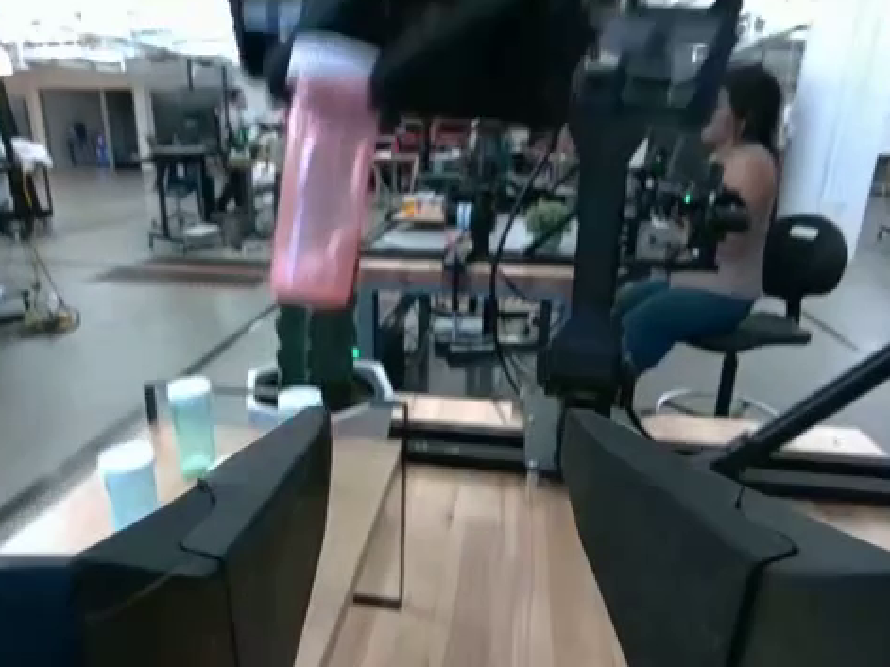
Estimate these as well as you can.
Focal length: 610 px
From the hand camera's perspective, the white cap at (x=123, y=458) is offset from the gripper centerline by four inches down.
Relative to the gripper, the white cap at (x=123, y=458) is on the left.
